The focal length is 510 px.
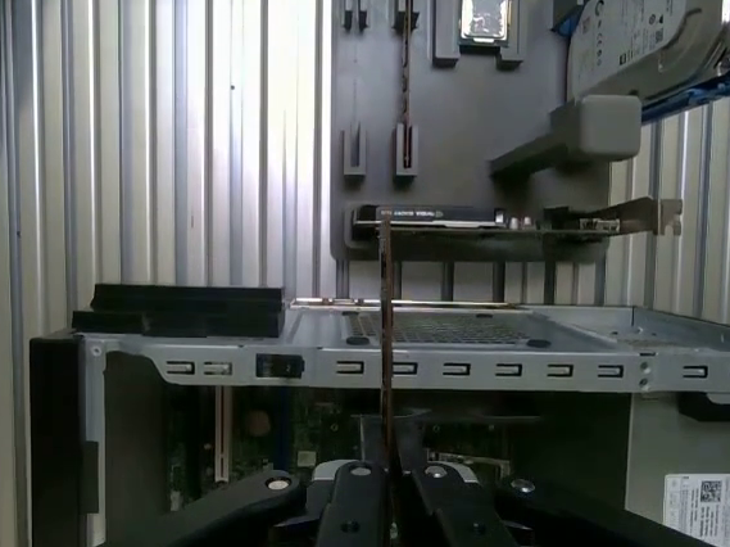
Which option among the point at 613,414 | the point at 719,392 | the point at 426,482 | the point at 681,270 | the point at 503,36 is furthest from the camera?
the point at 681,270

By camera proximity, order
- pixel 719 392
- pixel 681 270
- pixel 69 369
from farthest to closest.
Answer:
pixel 681 270 → pixel 719 392 → pixel 69 369

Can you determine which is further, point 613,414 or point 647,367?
point 613,414

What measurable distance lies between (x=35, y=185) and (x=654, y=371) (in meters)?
0.400

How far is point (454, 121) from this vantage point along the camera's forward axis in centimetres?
36.6

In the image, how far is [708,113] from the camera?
39.1cm

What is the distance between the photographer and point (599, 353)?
0.708ft

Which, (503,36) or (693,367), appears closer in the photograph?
(693,367)

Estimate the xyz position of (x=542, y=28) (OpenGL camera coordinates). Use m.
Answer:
(0.127, 0.176, -0.367)

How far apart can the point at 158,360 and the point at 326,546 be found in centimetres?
14.1

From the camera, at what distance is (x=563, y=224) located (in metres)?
0.340

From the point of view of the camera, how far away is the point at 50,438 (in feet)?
0.660

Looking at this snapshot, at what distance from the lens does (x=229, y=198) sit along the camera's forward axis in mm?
365

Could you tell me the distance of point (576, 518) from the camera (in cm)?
9.6

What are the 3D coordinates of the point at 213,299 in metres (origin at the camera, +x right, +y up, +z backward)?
(-0.070, -0.012, -0.232)

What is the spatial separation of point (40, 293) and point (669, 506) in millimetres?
408

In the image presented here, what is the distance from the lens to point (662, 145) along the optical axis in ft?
1.285

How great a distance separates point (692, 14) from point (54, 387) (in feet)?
1.104

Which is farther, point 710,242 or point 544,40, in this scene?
point 710,242

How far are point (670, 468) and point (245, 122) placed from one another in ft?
1.077

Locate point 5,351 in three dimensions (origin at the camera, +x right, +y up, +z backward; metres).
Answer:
(-0.261, -0.057, -0.358)

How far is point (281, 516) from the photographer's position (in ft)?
0.333

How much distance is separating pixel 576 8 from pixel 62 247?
39.1cm
